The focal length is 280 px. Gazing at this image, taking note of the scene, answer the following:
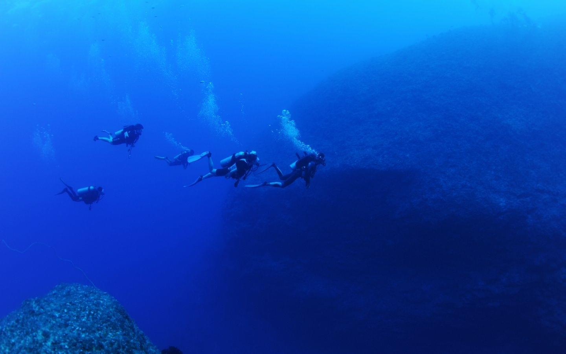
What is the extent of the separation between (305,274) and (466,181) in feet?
27.9

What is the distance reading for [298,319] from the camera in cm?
1496

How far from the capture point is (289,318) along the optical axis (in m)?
15.3

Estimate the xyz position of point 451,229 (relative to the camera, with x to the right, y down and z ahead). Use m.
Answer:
(6.25, 1.96, 10.43)

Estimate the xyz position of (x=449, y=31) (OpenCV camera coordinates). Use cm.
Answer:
(1456, -1267, 2452)

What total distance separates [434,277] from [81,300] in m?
12.0

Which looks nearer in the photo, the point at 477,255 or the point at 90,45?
the point at 477,255

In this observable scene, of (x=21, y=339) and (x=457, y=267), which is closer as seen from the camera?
(x=21, y=339)

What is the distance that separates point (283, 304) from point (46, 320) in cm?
1143

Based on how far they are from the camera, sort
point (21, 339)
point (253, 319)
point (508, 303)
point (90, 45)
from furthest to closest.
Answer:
point (90, 45) > point (253, 319) > point (508, 303) > point (21, 339)

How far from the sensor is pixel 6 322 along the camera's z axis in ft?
20.4

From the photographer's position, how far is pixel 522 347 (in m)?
10.2

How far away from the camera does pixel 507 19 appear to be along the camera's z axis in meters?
24.2

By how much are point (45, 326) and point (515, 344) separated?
568 inches

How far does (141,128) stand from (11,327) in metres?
8.90

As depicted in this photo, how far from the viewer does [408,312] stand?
38.7 ft

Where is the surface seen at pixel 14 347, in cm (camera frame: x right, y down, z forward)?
(-473, 301, 495)

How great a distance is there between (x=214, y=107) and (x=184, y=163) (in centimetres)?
4316

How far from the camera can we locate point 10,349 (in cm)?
494

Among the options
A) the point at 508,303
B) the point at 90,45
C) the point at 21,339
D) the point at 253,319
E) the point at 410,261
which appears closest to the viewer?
the point at 21,339

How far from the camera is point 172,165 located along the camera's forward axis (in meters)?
17.7

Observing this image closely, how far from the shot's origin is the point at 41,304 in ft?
22.2
